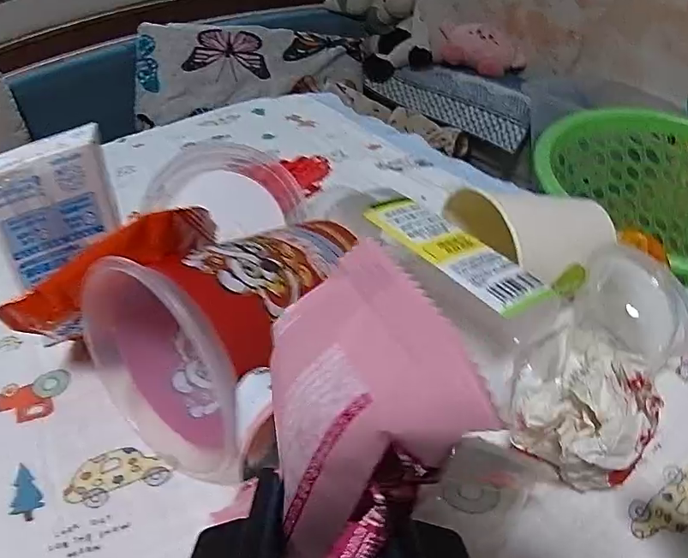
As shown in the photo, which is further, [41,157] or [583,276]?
[583,276]

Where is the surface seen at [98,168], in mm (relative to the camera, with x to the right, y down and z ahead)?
(-117, -57, 233)

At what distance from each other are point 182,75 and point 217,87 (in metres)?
0.087

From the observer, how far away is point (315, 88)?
126.8cm

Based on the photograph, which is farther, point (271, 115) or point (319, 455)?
point (271, 115)

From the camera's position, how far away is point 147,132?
58.4 centimetres

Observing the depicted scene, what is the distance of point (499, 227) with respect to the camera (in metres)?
0.243

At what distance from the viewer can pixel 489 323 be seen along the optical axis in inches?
7.75

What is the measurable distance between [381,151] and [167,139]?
0.794 ft

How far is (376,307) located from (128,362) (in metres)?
0.154

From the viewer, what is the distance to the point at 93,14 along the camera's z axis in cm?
157.5

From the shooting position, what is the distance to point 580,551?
161 mm

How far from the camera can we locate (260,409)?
0.515 ft

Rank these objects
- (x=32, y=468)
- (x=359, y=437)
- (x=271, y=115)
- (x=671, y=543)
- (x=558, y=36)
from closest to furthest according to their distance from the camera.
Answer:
(x=359, y=437)
(x=671, y=543)
(x=32, y=468)
(x=271, y=115)
(x=558, y=36)

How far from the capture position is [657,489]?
179 mm

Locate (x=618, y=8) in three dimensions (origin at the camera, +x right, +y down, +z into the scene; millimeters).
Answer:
(600, -620, 943)

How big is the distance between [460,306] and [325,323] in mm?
114
